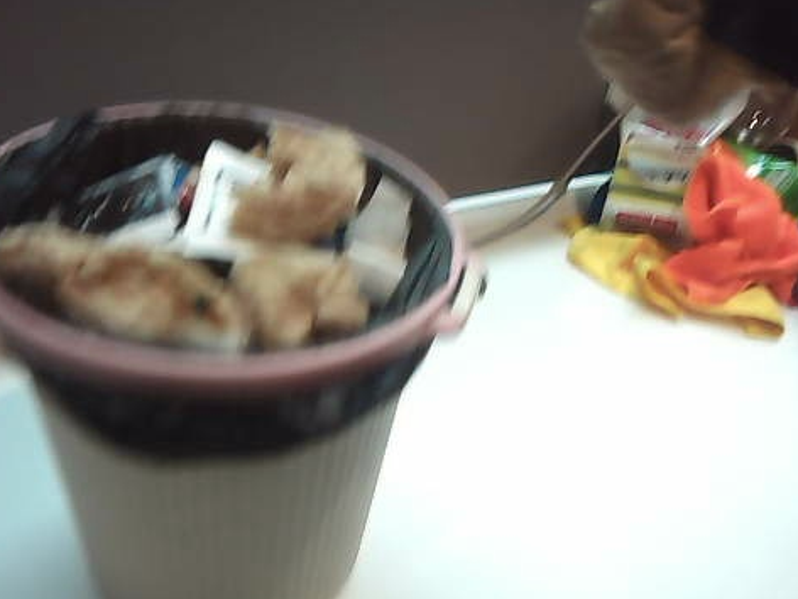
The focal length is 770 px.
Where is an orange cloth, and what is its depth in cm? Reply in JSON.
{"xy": [737, 224], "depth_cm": 87.5}
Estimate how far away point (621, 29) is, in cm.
20.5
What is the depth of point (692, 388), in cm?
77.8
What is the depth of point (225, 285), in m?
0.39
